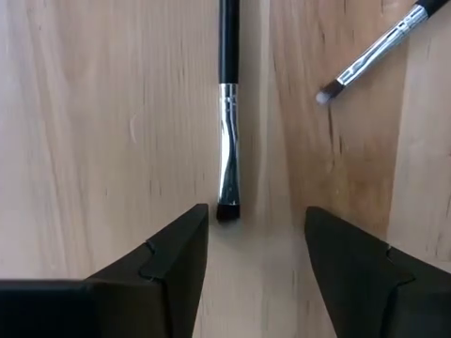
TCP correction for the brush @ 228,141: left 11 mm, then up 30 mm
